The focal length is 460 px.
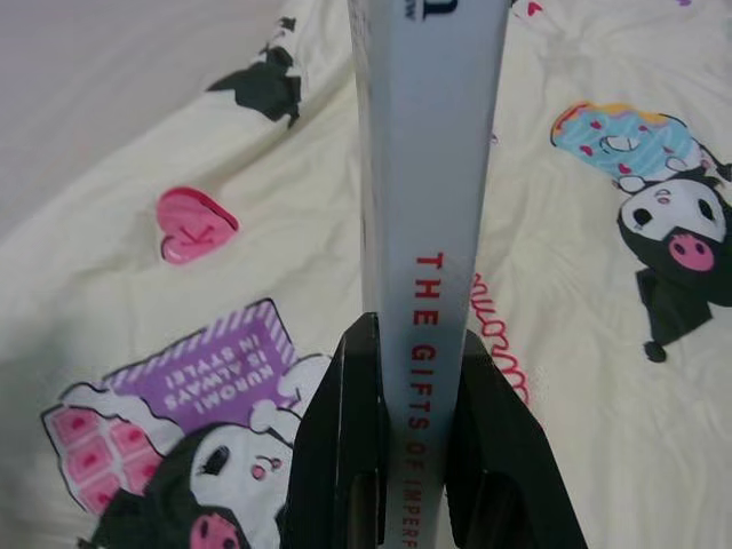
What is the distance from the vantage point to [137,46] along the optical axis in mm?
606

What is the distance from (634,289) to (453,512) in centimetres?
37.9

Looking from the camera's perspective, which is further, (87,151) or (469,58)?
(87,151)

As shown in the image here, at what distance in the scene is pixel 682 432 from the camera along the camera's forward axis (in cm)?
33.5

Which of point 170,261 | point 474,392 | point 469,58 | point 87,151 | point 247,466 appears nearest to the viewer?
point 469,58

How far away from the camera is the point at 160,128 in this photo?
17.01 inches

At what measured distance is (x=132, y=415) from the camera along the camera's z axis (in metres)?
0.33

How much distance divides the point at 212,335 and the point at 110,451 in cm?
10.4

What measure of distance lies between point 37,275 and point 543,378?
1.349 ft

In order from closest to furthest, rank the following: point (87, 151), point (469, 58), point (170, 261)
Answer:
1. point (469, 58)
2. point (170, 261)
3. point (87, 151)

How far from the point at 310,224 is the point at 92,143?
276 millimetres

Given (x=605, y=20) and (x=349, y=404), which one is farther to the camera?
(x=605, y=20)

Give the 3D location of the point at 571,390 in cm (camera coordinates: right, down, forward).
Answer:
(15.7, 9.1, 35.8)

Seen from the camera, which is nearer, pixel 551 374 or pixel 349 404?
pixel 349 404

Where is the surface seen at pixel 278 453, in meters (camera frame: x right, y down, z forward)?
(-0.063, 0.128, 0.328)

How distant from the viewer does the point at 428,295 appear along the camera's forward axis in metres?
0.06

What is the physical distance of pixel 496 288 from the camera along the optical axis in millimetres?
394

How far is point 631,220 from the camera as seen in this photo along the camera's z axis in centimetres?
42.1

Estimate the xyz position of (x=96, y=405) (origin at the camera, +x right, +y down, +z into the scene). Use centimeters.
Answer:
(-19.6, 9.6, 33.5)

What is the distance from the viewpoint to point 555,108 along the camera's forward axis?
49.9 cm

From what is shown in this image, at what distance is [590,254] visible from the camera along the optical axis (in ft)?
1.34

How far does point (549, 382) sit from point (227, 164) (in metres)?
0.33
